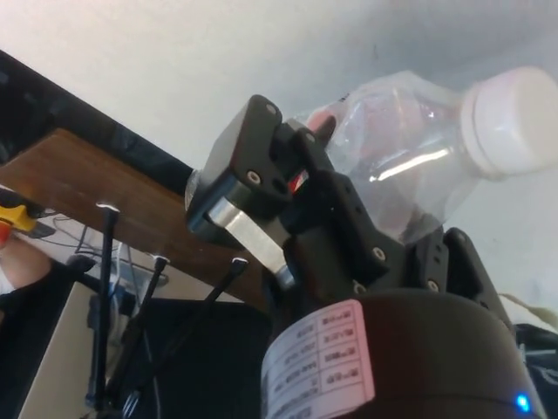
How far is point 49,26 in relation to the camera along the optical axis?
43.0cm

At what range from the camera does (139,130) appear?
55.4 centimetres

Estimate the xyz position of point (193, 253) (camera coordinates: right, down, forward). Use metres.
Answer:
(-0.174, 0.069, 1.065)

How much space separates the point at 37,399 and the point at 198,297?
1.756 ft

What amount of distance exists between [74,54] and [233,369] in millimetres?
1111

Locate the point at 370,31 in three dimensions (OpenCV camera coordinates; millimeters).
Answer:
(56, -118, 336)

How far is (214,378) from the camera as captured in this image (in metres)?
1.42

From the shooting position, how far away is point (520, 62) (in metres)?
0.33

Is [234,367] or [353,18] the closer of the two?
[353,18]

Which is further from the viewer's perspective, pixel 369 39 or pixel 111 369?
pixel 111 369

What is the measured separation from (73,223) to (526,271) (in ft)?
3.18

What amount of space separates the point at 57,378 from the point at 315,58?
1.05 m

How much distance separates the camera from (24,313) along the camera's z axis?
2.16 meters

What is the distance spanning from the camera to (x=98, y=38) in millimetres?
425

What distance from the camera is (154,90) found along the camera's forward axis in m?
0.47

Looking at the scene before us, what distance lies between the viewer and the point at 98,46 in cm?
43.6
